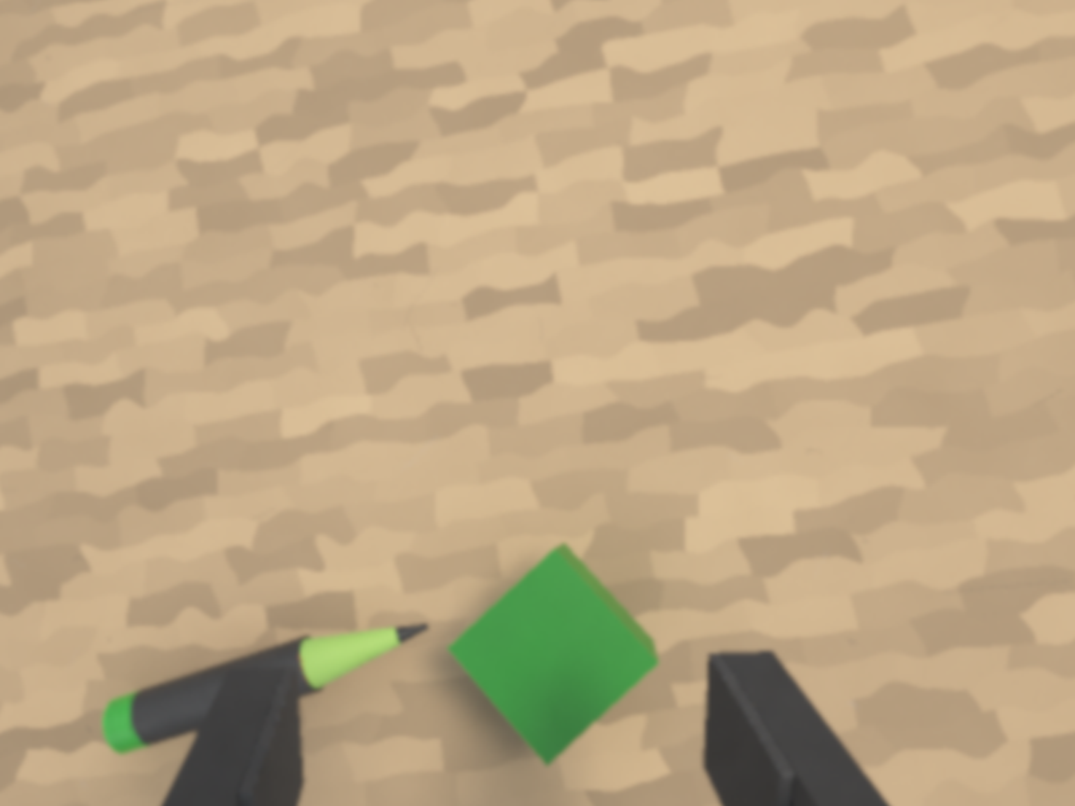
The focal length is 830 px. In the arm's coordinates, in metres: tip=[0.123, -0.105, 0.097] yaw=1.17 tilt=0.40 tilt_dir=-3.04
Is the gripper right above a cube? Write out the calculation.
Cube: pixel (554, 654)
Where the gripper would land: (549, 638)
Error right in the image ≈ 0.002 m
Error up in the image ≈ -0.004 m
Image right, in the arm's axes = (cos(yaw), sin(yaw)) = (cos(1.17), sin(1.17)) = (0.390, 0.921)
Image up, in the arm's axes = (-sin(yaw), cos(yaw)) = (-0.921, 0.390)
Move = error right × image right + error up × image up = 0.002 × (0.390, 0.921) + (-0.004) × (-0.921, 0.390) = (0.004, 0.000) m
Target = tip + move = (0.123, -0.105) + (0.004, 0.000) = (0.127, -0.105) m
Distance to move = √(0.004² + 0.000²) = 0.004 m
Lined up (within 0.02 m)? 0.004 < 0.02, so yes
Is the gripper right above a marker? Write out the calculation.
Marker: pixel (194, 691)
Where the gripper would land: (549, 638)
Error right in the image ≈ -0.109 m
Error up in the image ≈ -0.019 m
Image right, in the arm's axes = (cos(yaw), sin(yaw)) = (cos(1.17), sin(1.17)) = (0.390, 0.921)
Image up, in the arm's axes = (-sin(yaw), cos(yaw)) = (-0.921, 0.390)
Move = error right × image right + error up × image up = -0.109 × (0.390, 0.921) + (-0.019) × (-0.921, 0.390) = (-0.025, -0.108) m
Target = tip + move = (0.123, -0.105) + (-0.025, -0.108) = (0.098, -0.213) m
Distance to move = √((-0.025)² + (-0.108)²) = 0.111 m
Lined up (within 0.02 m)? 0.111 ≥ 0.02, so no
